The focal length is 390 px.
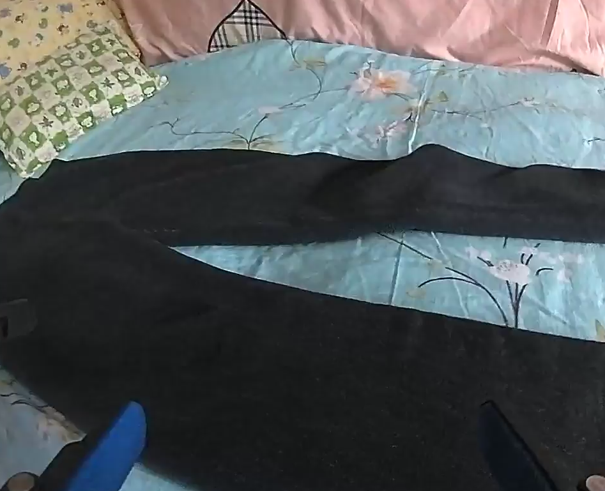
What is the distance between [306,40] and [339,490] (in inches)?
28.13

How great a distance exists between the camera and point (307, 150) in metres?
0.410

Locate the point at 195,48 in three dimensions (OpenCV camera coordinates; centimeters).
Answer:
(-22.5, -42.3, 74.1)

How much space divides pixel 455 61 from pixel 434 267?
1.650 feet

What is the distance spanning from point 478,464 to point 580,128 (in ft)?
1.374

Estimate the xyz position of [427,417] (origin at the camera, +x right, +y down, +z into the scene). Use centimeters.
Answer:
(5.0, 6.8, 14.1)

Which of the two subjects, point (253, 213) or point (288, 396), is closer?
point (288, 396)

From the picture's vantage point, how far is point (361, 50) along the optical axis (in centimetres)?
62.8

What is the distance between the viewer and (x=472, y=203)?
25.1 cm

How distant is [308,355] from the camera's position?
0.179m

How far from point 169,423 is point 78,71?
728 mm

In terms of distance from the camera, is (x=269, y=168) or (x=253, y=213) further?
(x=269, y=168)

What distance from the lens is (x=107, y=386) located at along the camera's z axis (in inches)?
7.24

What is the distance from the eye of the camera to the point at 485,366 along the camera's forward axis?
0.503ft

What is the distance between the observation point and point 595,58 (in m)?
0.471

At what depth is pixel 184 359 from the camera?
7.54 inches

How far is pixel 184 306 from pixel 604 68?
0.723 metres

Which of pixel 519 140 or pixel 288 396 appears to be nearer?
pixel 288 396

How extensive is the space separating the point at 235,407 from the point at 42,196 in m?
0.420

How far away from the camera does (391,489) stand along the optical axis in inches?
4.75

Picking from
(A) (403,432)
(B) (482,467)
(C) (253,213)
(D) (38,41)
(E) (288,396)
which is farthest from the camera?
(D) (38,41)

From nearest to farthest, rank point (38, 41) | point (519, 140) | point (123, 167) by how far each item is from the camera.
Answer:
point (519, 140) < point (123, 167) < point (38, 41)

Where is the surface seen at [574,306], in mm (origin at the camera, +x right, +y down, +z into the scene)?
(150, 29, 176)
